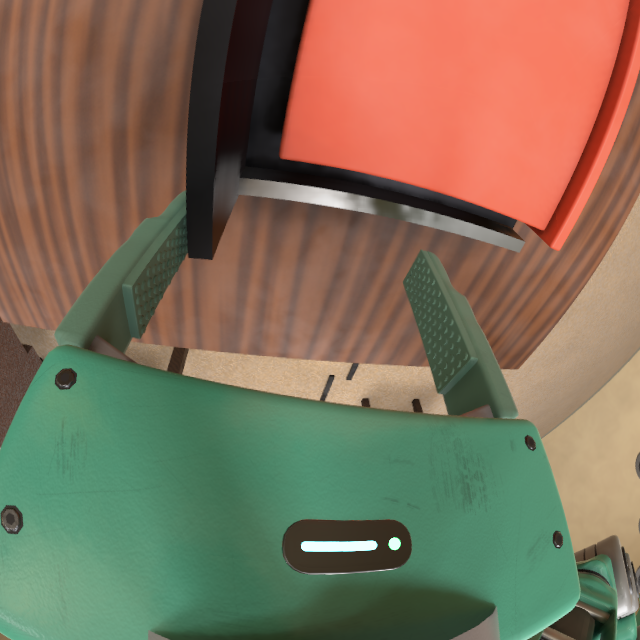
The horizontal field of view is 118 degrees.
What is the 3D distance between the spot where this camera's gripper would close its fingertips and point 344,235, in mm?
87

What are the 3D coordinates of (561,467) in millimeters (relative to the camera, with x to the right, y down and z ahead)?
(3012, 1840, 2740)

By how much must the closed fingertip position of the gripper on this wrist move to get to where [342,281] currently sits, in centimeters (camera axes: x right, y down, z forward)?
(2.2, 0.7, 11.1)

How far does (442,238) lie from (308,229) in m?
0.106

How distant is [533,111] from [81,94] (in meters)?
0.261

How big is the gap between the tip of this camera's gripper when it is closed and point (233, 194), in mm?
46

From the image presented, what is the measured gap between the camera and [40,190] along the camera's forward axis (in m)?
0.160

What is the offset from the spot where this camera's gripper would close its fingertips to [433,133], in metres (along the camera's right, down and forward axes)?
(0.051, -0.040, -0.034)

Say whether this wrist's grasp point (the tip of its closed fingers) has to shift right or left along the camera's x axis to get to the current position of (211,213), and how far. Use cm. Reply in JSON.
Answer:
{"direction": "left", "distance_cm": 3.4}

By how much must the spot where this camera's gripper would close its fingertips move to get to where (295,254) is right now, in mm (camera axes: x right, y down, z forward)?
(-15, -11, 90)

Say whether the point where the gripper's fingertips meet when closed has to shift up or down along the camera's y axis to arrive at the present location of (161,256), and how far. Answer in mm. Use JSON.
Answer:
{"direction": "down", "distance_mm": 18}

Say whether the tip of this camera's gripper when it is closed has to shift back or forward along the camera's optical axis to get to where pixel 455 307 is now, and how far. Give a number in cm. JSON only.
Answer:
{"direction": "back", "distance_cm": 2.7}

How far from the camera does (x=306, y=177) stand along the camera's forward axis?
17.1 centimetres

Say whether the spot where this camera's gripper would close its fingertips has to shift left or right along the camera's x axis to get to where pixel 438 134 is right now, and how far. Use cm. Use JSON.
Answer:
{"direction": "right", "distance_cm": 5.4}

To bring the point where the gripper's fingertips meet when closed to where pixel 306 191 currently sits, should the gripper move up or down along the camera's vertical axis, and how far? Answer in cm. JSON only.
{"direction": "up", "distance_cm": 3.3}

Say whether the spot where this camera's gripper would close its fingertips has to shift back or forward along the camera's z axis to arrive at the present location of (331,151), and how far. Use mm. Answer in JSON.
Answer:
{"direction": "back", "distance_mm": 28}

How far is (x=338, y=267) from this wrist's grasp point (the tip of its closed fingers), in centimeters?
10.3

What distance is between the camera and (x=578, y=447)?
2.571 meters

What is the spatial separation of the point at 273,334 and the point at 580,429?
4.106m

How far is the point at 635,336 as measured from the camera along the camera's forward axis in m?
1.789
